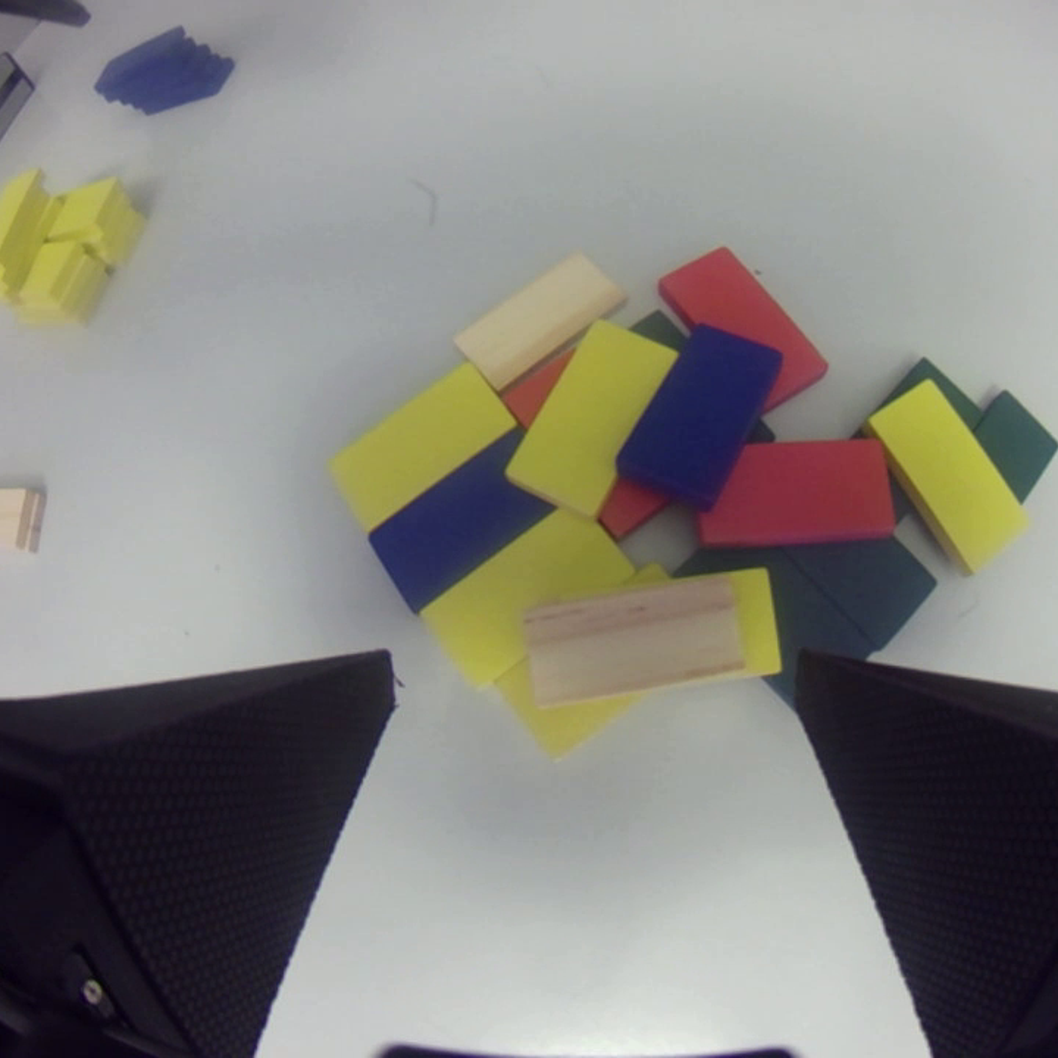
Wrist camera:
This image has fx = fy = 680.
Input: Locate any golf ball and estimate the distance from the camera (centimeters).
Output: no golf ball in view
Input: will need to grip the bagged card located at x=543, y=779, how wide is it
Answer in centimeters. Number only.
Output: bagged card not visible
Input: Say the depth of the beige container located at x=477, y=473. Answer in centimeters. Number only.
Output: not in frame
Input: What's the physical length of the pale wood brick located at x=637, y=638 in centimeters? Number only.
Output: 4.0
